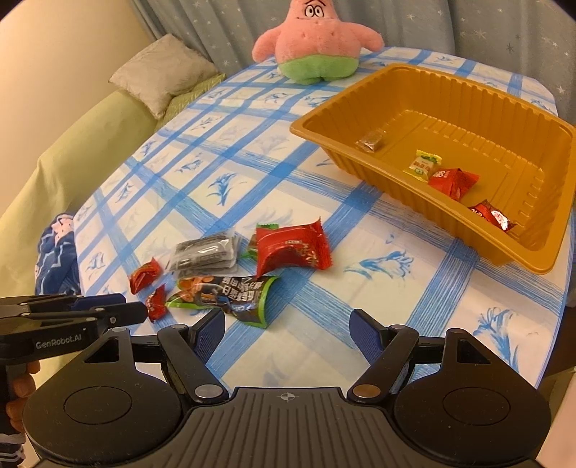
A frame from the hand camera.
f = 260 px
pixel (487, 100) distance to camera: 214 mm
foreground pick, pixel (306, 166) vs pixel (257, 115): pixel (306, 166)
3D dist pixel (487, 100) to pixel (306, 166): 248 mm
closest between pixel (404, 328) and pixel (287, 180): pixel (404, 328)
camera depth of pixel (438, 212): 191 mm
